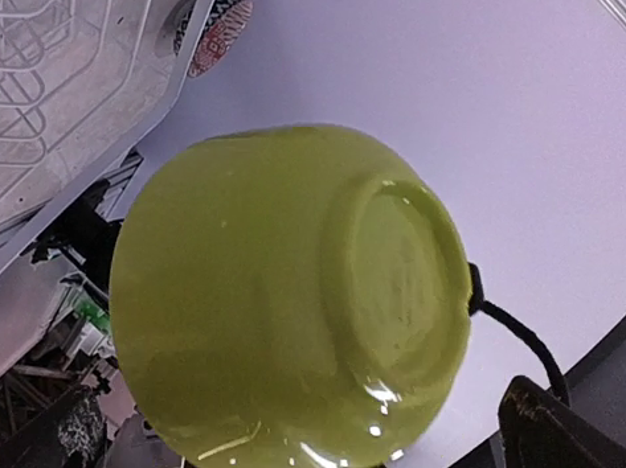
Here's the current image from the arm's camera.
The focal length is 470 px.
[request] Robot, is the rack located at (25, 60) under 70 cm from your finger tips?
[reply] Yes
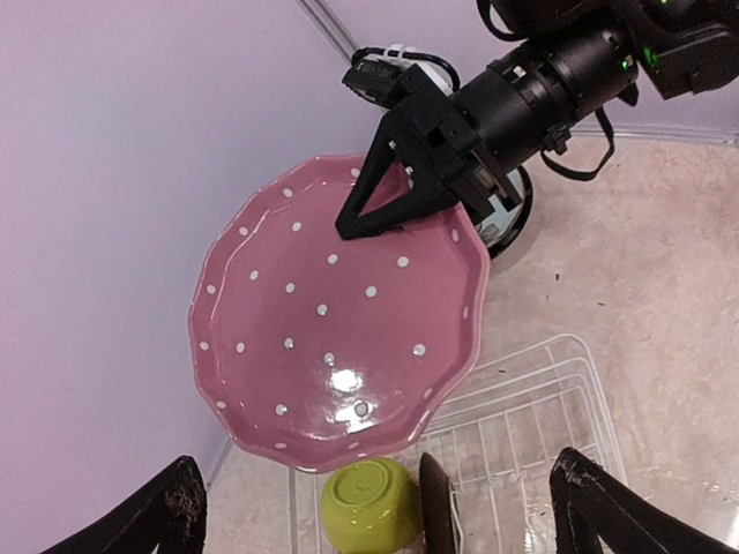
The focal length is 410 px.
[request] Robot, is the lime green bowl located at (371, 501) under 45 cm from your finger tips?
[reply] Yes
